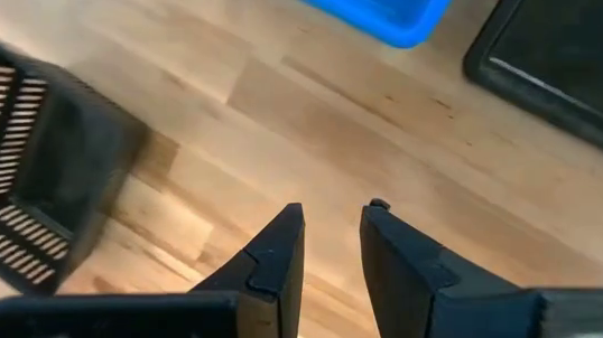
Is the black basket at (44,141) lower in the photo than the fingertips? No.
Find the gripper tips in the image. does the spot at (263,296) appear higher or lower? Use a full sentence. The spot at (263,296) is lower in the image.
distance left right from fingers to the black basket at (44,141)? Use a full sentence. The side offset from the fingertips to the black basket at (44,141) works out to 215 mm left.
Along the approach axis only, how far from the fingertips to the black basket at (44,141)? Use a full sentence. Looking down the gripper's axis, the fingertips are behind the black basket at (44,141) by 178 mm.
